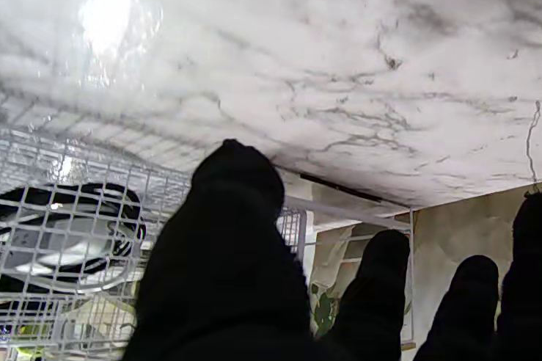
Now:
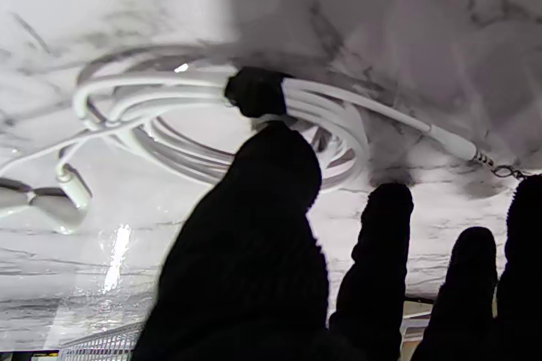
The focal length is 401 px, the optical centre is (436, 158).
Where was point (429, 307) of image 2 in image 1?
[350, 197]
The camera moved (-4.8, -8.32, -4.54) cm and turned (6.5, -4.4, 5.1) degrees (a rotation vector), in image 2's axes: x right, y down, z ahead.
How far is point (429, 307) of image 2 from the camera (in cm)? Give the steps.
Match in image 1: (350, 197)
Lens distortion: small
Corrected for the turn = (350, 197) rotated by (-6.5, 4.4, -5.1) degrees = (386, 249)
Shift in y = 249 - 307 = -58 px
Pixels from centre = 249 - 158 = 91 px
Depth = (focal length * move down - pixels from centre * move ahead) / shift = (401 * (-8.32) - 91 * (-4.54)) / (-58) = (-3336.32 - (-413.14)) / (-58) = -2923.18 / (-58) = 50.4 cm
